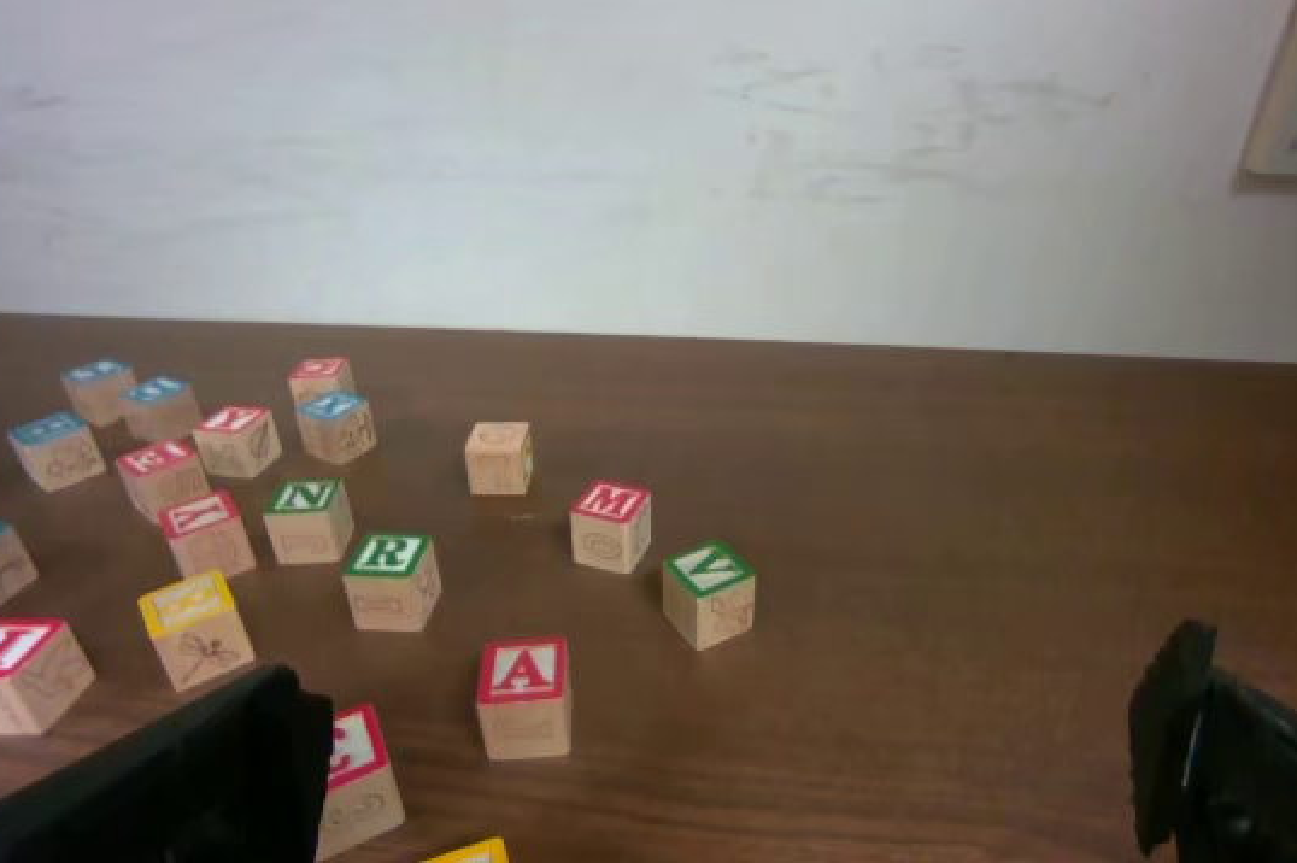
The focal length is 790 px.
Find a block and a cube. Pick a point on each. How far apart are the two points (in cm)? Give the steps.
Block: pixel (13, 680), depth ≈ 28.0 cm
Cube: pixel (191, 613), depth ≈ 30.8 cm
Gap in the image plane ≈ 5.0 cm
Depth gap = 30.8 − 28.0 = 2.8 cm
Straight-line distance = √(gap in the image plane² + depth gap²) = √(5.0² + 2.8²) = 5.7 cm
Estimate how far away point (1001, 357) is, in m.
0.60
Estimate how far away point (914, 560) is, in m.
0.39
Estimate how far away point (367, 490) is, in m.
0.44
